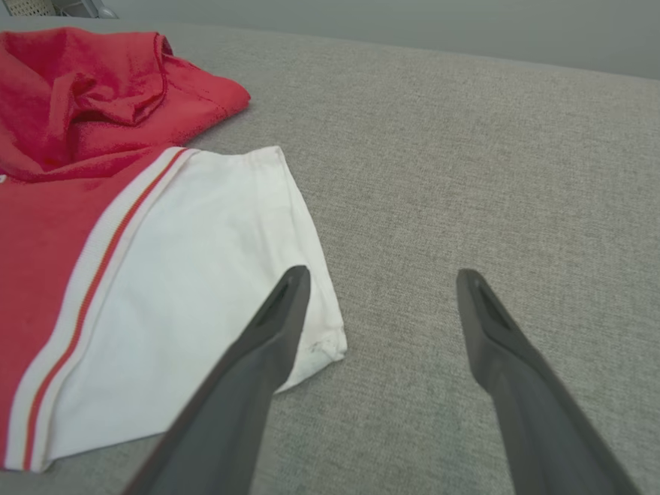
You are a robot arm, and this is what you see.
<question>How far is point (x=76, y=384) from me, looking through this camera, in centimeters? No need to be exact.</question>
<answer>17</answer>
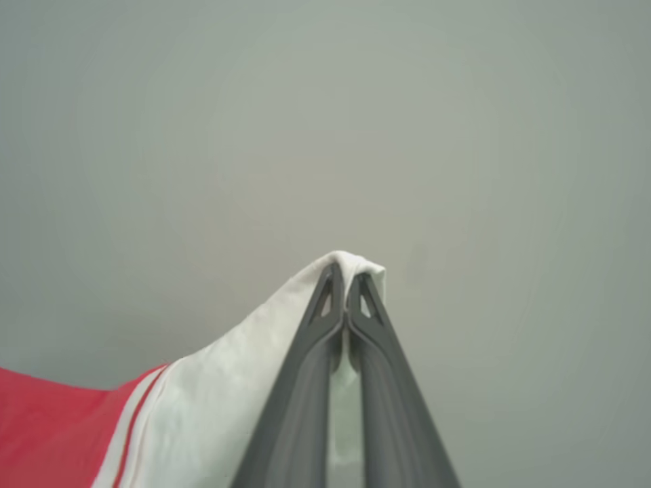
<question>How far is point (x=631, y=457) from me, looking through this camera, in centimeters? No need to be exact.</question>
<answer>35</answer>
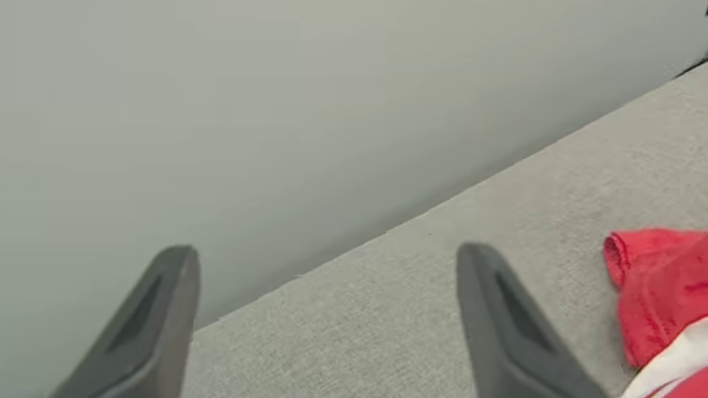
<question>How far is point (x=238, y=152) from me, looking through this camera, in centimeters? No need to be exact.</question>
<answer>54</answer>
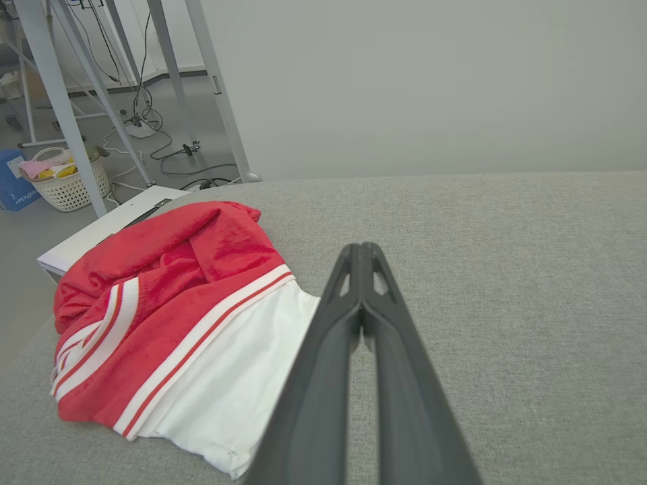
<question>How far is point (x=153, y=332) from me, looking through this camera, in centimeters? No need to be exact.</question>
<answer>25</answer>
